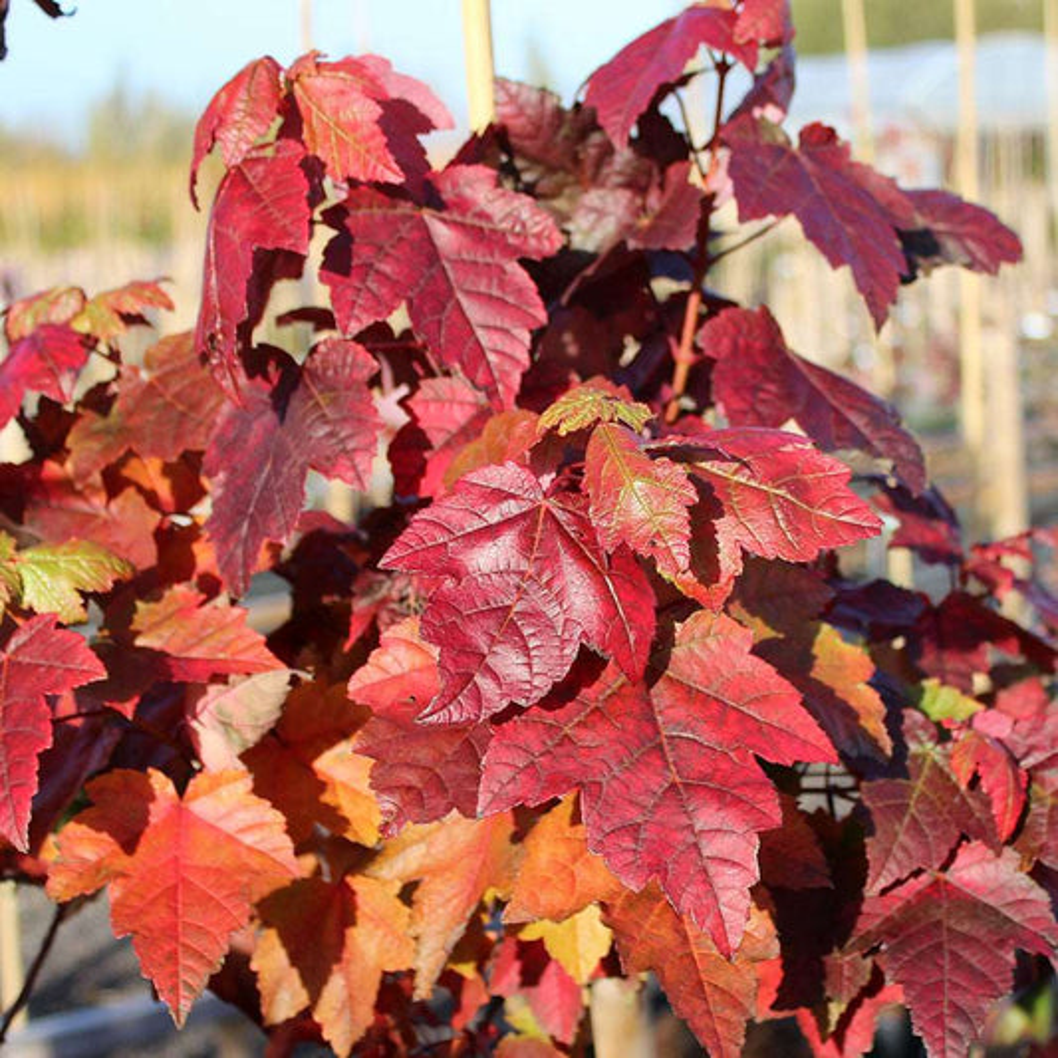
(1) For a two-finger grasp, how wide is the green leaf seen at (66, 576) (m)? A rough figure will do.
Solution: That'd be about 0.03 m.
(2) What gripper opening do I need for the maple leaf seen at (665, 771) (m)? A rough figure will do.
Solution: Roughly 0.09 m.
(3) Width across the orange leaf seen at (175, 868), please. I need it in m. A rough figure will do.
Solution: Something like 0.06 m.
